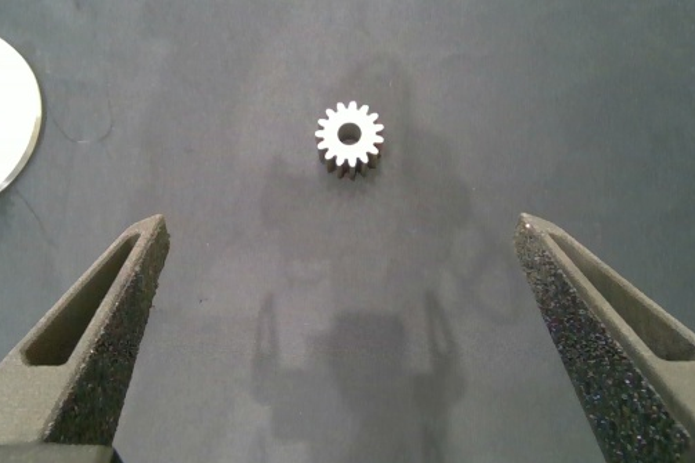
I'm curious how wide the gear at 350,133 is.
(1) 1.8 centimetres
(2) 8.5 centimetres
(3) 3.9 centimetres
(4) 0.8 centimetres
3
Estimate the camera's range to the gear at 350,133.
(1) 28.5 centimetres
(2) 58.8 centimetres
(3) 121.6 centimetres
1
